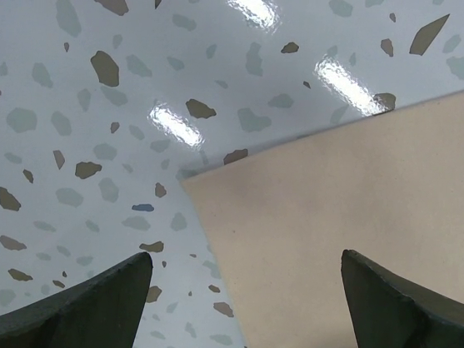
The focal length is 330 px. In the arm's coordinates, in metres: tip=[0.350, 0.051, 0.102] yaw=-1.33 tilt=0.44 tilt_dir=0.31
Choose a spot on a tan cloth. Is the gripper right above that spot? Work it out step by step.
Tan cloth: at (417, 187)
Going straight down, the gripper lands at: (255, 190)
Offset right in the image: about 0.114 m
Offset up in the image: about 0.003 m
Image right, in the arm's axes = (cos(yaw), sin(yaw)) = (cos(-1.33), sin(-1.33)) = (0.238, -0.971)
Image up, in the arm's axes = (-sin(yaw), cos(yaw)) = (0.971, 0.238)
Move = offset right * image right + offset up * image up = 0.114 * (0.238, -0.971) + 0.003 * (0.971, 0.238) = (0.030, -0.110) m
Target = tip + move = (0.350, 0.051) + (0.030, -0.110) = (0.380, -0.059) m
Length of the move = sqrt(0.030^2 + (-0.110)^2) = 0.114 m
Lined up (within 0.02 m)? 0.114 >= 0.02, so no
